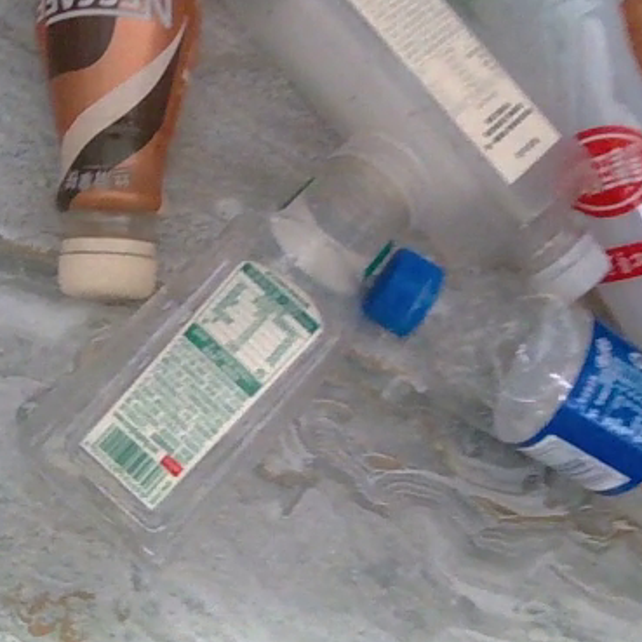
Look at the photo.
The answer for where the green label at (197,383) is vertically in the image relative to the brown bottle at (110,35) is down.
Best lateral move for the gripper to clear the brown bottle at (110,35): right.
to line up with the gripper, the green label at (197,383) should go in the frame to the right.
